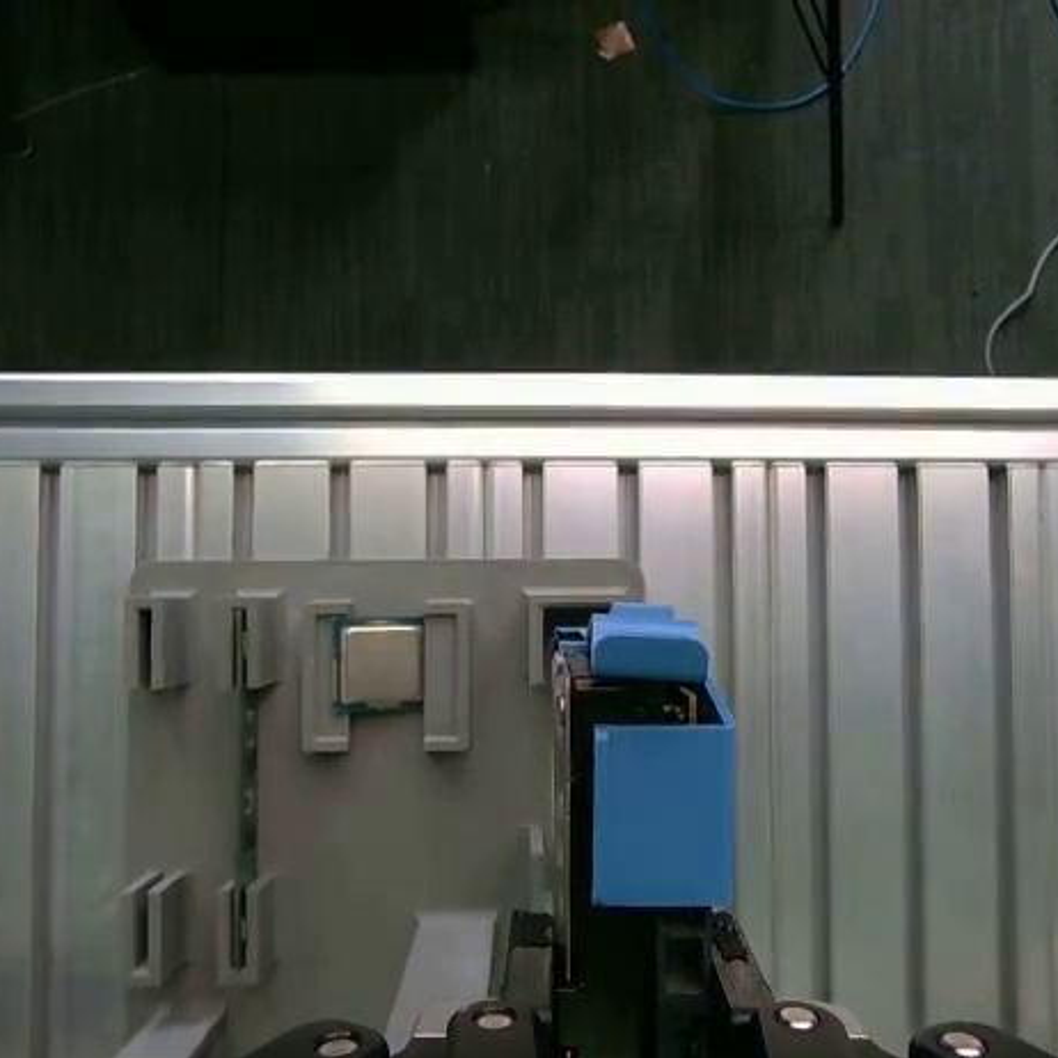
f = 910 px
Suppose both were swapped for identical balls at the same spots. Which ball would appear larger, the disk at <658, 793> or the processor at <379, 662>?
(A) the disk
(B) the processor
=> (A) the disk
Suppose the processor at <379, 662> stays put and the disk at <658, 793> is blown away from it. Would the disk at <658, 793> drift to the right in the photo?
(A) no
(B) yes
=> (B) yes
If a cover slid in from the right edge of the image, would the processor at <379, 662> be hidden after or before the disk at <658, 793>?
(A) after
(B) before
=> (A) after
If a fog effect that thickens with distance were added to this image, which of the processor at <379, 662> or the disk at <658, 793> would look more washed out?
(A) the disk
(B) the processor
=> (B) the processor
